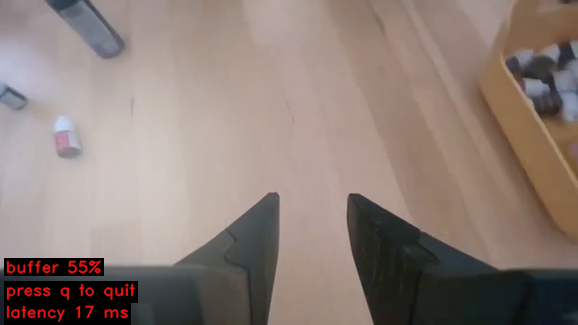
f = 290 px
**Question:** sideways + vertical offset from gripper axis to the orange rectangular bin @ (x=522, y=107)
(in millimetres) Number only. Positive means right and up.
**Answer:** [171, 15]

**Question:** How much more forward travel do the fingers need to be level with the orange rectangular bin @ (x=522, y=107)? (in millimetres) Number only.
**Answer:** 131

